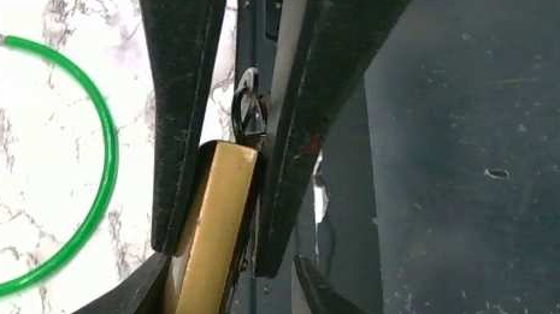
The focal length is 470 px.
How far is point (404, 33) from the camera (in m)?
0.547
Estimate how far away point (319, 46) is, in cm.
7.6
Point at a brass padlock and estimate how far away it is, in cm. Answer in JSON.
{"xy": [213, 236], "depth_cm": 9.2}
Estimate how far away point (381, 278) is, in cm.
46.0
